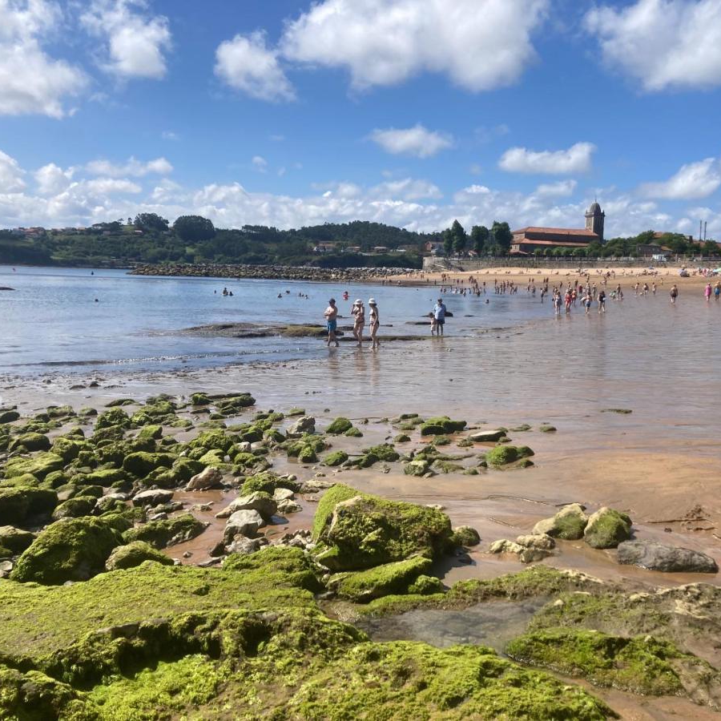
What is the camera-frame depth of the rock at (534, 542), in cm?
622.7
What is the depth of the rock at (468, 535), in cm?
639.5
